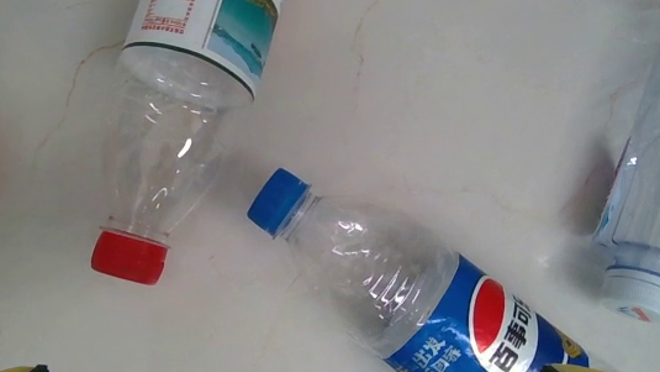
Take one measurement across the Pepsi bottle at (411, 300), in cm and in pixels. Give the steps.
True size ≈ 5.9 cm
Edges: (374, 350), (451, 249)
Size in the image = √((451 − 374)² + (350 − 249)²) = 127 px
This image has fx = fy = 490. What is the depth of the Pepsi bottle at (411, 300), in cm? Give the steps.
Distance from the camera = focal length × true size / size in the image = 490 × 5.9 / 127 = 22.8 cm
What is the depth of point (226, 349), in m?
0.250
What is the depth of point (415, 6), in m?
0.295
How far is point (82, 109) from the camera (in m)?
0.260
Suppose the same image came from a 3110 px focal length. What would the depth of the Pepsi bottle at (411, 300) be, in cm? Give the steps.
Distance from the camera = focal length × true size / size in the image = 3110 × 5.9 / 127 = 144.5 cm
